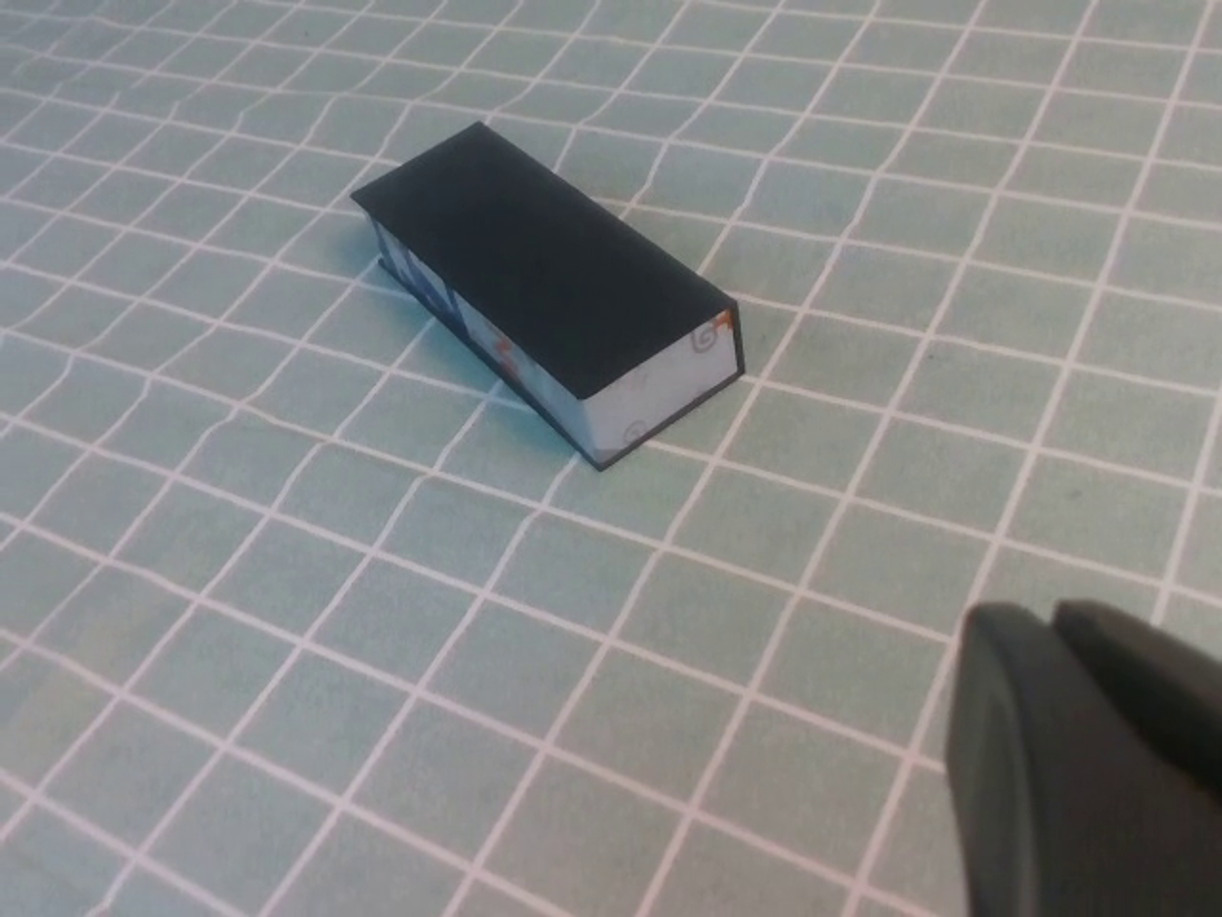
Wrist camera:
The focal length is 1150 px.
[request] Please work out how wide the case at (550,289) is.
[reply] ~76 mm.
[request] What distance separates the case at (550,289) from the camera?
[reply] ~430 mm.
